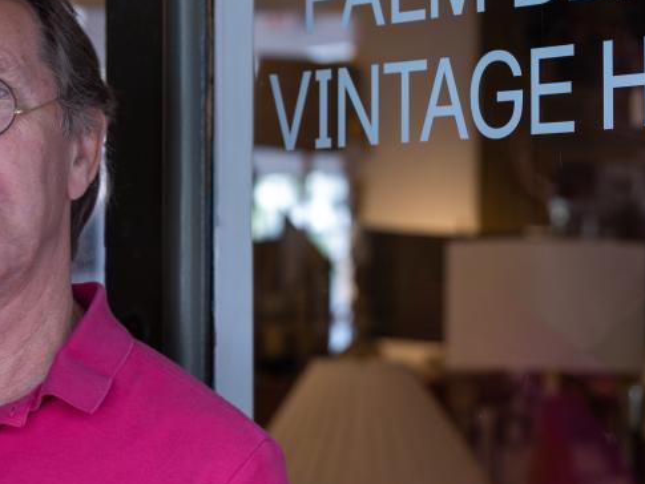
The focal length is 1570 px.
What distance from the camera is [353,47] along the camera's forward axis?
5.34ft

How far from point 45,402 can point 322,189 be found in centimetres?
123

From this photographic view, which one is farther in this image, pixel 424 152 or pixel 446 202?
pixel 446 202

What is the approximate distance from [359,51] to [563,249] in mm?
1535

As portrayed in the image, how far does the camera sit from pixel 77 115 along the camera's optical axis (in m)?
1.41

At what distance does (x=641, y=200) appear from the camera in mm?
2996

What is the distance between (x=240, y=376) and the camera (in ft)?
5.60

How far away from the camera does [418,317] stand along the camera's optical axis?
10.5 feet

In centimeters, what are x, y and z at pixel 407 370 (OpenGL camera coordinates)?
(15, -23, -276)

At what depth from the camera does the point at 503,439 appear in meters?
2.99

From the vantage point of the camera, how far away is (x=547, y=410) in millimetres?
3017

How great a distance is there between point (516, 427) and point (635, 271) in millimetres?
430

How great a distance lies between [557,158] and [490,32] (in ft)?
1.06

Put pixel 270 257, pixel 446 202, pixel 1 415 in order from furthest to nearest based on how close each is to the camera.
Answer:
pixel 446 202 → pixel 270 257 → pixel 1 415

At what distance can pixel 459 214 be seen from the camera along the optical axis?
9.16ft

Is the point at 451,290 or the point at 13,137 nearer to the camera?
the point at 13,137

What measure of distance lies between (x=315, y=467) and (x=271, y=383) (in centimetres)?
35

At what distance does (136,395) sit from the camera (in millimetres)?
1307

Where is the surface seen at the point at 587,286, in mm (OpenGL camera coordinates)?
(517, -87, -3081)

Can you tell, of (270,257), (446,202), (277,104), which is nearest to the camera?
(277,104)

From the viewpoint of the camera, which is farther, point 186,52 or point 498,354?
point 498,354

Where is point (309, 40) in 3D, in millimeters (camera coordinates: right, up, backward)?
(-15, 219, -1707)

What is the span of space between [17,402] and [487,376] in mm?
1795
